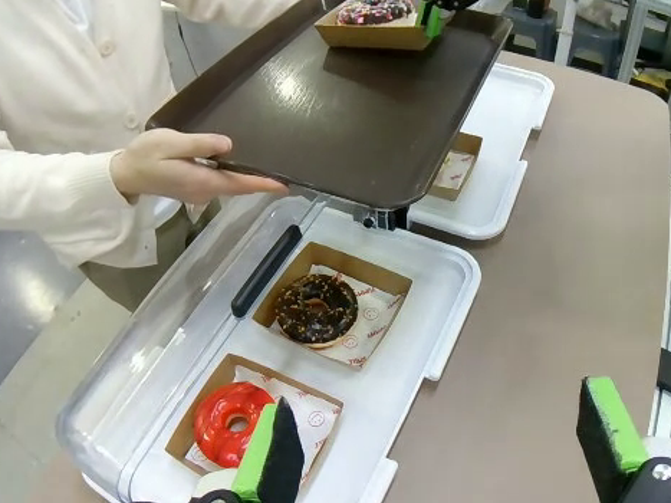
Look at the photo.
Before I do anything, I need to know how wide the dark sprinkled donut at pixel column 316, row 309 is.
That'd be about 91 millimetres.
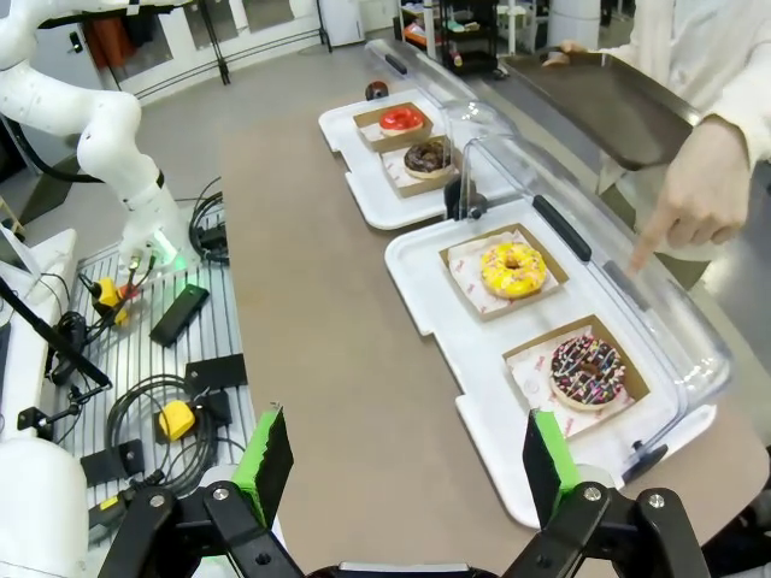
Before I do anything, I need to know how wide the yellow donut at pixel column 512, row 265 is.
That'd be about 90 millimetres.
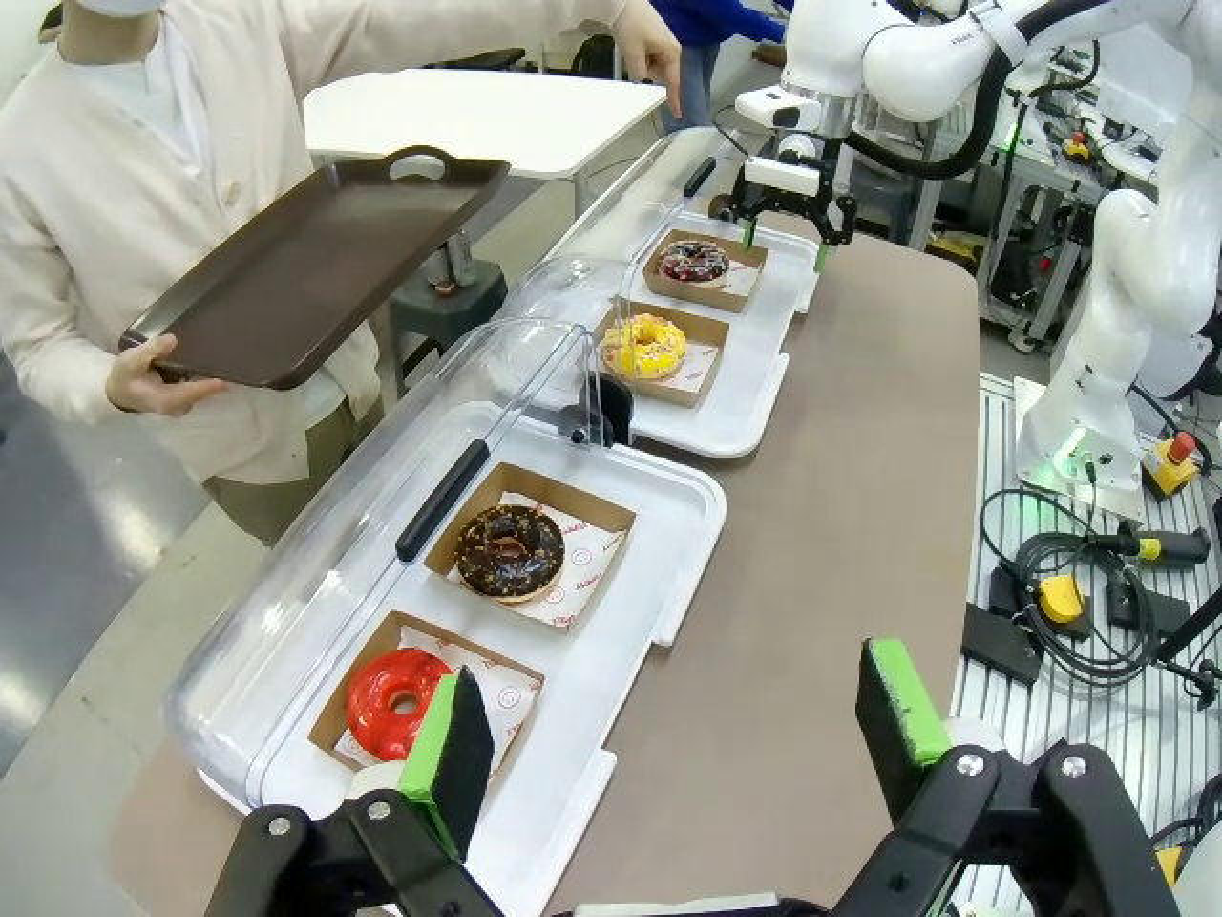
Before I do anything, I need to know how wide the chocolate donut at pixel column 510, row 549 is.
That'd be about 91 millimetres.
